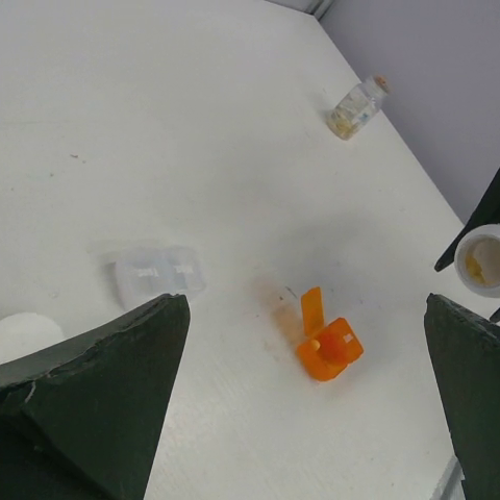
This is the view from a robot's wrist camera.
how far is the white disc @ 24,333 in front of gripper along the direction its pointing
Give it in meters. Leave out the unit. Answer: 0.034
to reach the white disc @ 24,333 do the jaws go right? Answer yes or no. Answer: no
